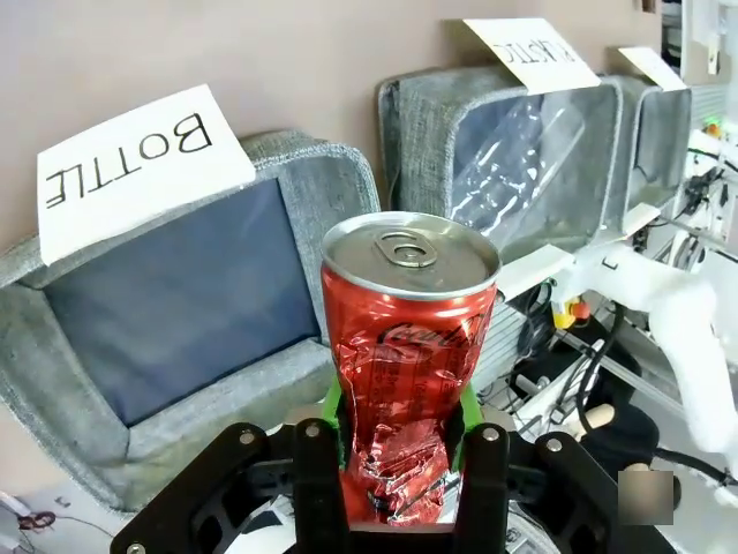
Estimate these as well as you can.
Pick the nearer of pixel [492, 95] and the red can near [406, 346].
the red can near [406, 346]
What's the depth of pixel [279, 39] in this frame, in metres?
0.287 metres
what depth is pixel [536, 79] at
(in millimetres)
343 millimetres
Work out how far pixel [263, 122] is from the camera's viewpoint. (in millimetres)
312 millimetres
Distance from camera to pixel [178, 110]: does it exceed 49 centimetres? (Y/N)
N
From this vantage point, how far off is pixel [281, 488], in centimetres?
10.5 centimetres
